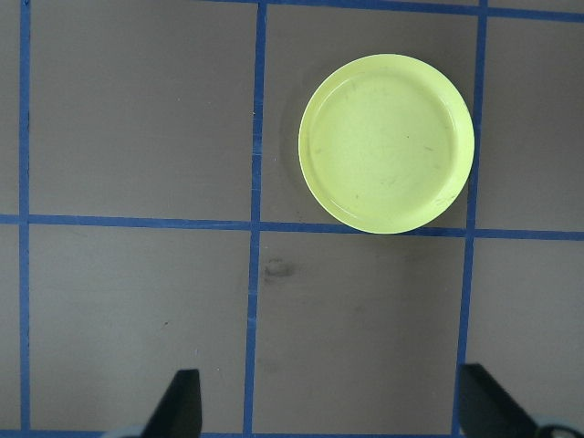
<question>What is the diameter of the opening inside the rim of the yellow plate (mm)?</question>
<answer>173 millimeters.</answer>
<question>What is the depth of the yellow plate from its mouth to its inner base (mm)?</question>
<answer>12 millimeters.</answer>
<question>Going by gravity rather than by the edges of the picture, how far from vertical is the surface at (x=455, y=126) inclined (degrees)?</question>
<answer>62 degrees.</answer>
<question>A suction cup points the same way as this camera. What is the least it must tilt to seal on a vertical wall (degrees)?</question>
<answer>85 degrees.</answer>
